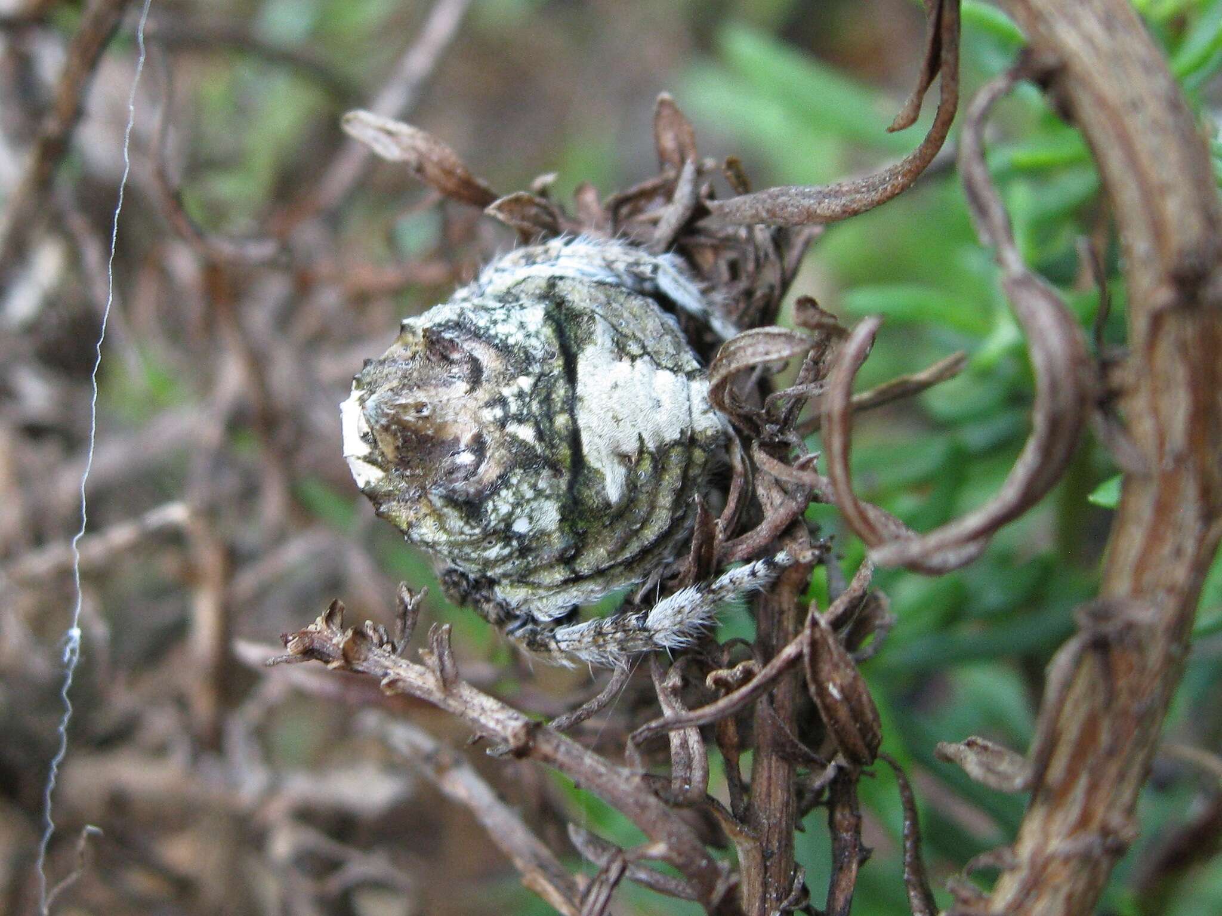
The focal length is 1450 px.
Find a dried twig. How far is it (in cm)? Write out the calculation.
Pixel: (1048, 369)
Edges: (937, 570), (1025, 65)
Size in the image = sqrt((1025 - 937)^2 + (570 - 65)^2) = 513 px
Physical size ≈ 1.7 cm
Distance from the camera = focal length * physical size / size in the image = 1450 * 1.7 / 513 = 4.8 cm
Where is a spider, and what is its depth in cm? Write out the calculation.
Pixel: (550, 446)
Edges: (499, 259), (613, 666)
Size in the image = sqrt((613 - 499)^2 + (666 - 259)^2) = 423 px
Physical size ≈ 1.7 cm
Distance from the camera = focal length * physical size / size in the image = 1450 * 1.7 / 423 = 5.8 cm
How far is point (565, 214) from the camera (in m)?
0.068
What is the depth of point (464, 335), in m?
0.058
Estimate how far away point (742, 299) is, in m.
0.064
